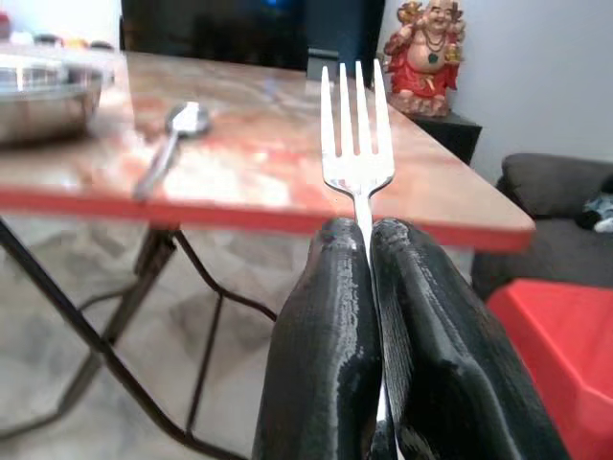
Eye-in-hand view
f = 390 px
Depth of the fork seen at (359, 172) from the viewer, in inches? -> I'd estimate 5.0 inches.
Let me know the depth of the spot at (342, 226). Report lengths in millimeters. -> It's about 89 millimeters away.
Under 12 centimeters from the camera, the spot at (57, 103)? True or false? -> false
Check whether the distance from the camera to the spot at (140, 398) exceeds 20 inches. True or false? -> true
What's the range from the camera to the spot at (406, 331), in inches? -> Looks like 2.5 inches.
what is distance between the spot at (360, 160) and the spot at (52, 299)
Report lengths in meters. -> Best guess: 0.603 meters.
